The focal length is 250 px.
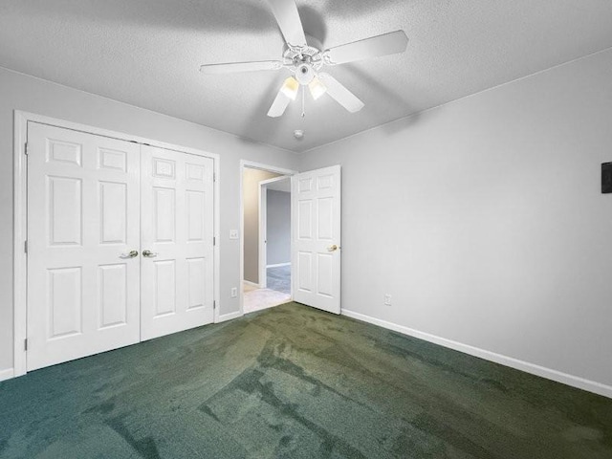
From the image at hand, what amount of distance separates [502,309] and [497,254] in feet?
1.59

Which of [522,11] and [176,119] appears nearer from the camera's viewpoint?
[522,11]

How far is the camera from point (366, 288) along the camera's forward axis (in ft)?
10.8

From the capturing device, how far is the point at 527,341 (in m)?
2.13

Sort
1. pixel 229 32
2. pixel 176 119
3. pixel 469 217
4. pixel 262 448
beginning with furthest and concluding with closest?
1. pixel 176 119
2. pixel 469 217
3. pixel 229 32
4. pixel 262 448

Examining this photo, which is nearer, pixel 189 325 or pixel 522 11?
pixel 522 11

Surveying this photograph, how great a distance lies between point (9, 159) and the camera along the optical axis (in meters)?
2.03

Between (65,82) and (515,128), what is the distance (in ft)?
12.9

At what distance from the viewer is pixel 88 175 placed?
2.36 m

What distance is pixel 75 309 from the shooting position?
231 centimetres

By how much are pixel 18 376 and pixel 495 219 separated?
4.24 meters

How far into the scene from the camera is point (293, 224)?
13.6ft

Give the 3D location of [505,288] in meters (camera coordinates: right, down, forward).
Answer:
(1.77, 0.52, 2.24)

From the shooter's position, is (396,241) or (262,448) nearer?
(262,448)

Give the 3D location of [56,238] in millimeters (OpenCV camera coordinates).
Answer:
(-2191, 80, 2227)

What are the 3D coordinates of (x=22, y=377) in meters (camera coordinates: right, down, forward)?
(-2.28, 1.19, 2.03)

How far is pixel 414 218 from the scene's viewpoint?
2842mm

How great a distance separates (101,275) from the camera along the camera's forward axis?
245 centimetres

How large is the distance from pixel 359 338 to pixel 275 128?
105 inches

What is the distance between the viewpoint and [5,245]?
2010mm

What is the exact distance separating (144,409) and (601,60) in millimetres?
4013

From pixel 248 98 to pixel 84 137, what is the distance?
1555 millimetres

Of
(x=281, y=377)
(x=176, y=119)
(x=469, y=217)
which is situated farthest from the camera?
(x=176, y=119)
